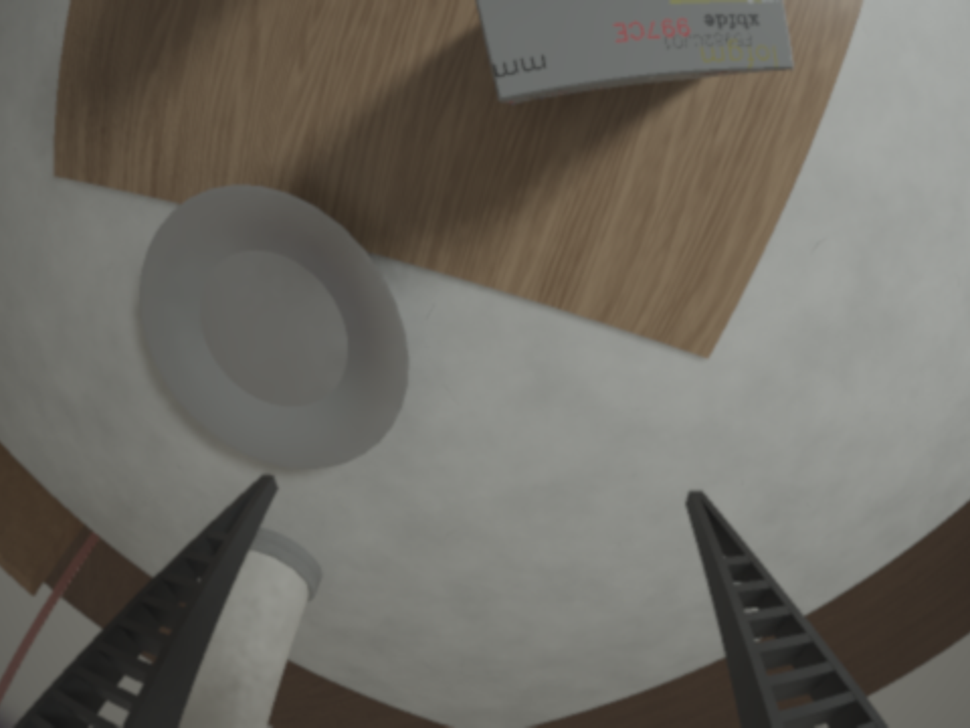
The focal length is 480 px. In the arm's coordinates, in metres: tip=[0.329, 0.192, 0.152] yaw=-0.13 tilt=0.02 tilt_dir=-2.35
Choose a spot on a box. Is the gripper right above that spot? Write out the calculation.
Box: at (627, 43)
Where the gripper would land: (510, 259)
Offset right in the picture ≈ 0.036 m
Offset up in the picture ≈ 0.095 m
Picture right, in the arm's axes = (cos(yaw), sin(yaw)) = (cos(-0.13), sin(-0.13)) = (0.992, -0.130)
Picture up, in the arm's axes = (-sin(yaw), cos(yaw)) = (0.130, 0.992)
Move = offset right × picture right + offset up × picture up = 0.036 × (0.992, -0.130) + 0.095 × (0.130, 0.992) = (0.048, 0.090) m
New position = tip + move = (0.329, 0.192) + (0.048, 0.090) = (0.377, 0.282) m
Length of the move = √(0.048² + 0.090²) = 0.102 m
Lined up (within 0.02 m)? 0.102 ≥ 0.02, so no
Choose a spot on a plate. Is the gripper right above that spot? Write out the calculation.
Plate: at (273, 328)
Where the gripper would land: (510, 259)
Offset right in the picture ≈ -0.137 m
Offset up in the picture ≈ -0.038 m
Picture right, in the arm's axes = (cos(yaw), sin(yaw)) = (cos(-0.13), sin(-0.13)) = (0.992, -0.130)
Picture up, in the arm's axes = (-sin(yaw), cos(yaw)) = (0.130, 0.992)
Move = offset right × picture right + offset up × picture up = -0.137 × (0.992, -0.130) + (-0.038) × (0.130, 0.992) = (-0.141, -0.020) m
New position = tip + move = (0.329, 0.192) + (-0.141, -0.020) = (0.188, 0.172) m
Length of the move = √((-0.141)² + (-0.020)²) = 0.142 m
Lined up (within 0.02 m)? 0.142 ≥ 0.02, so no
